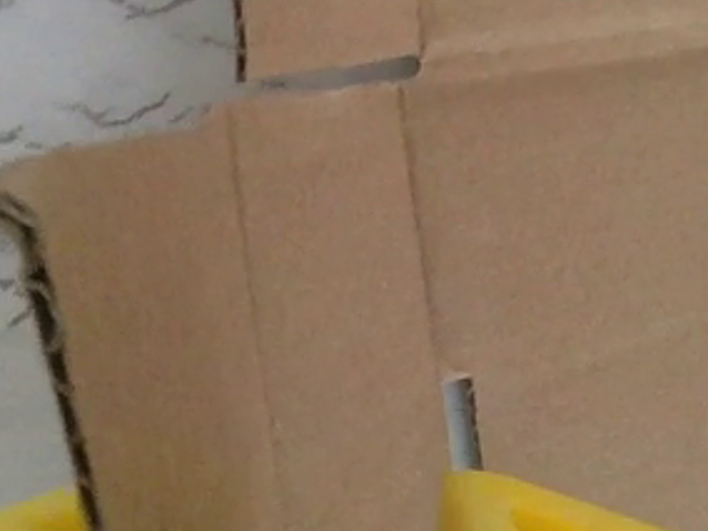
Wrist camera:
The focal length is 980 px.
Tell me whether the spot at pixel (1, 51) is closer to the camera than the spot at pixel (701, 58). (Y/N)
Y
Tell me whether the spot at pixel (681, 425) is closer to the camera than the spot at pixel (81, 105). (Y/N)
N
Tell me whether the spot at pixel (664, 425) is closer to the camera than the spot at pixel (442, 347). (Y/N)
N
